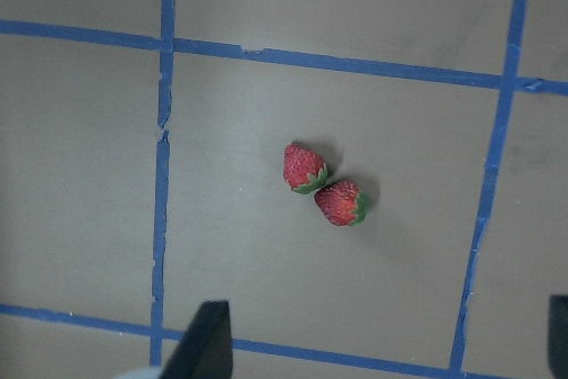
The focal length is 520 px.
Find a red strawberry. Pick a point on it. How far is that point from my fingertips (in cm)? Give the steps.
Where the fingertips would meet: at (386, 310), depth ~ 16.0 cm
Red strawberry: at (341, 201), depth ~ 36.5 cm
Forward = object depth - fingertip depth = 36.5 - 16.0 = 20.5 cm
Right of the fingertips ~ -1.6 cm
Down from the fingertips ~ -0.2 cm
Distance = sqrt(forward**2 + right**2 + down**2) = sqrt(20.5**2 + (-1.6)**2 + (-0.2)**2) = 20.6 cm
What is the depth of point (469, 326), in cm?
40.8
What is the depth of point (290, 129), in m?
0.39
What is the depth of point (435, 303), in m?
0.41
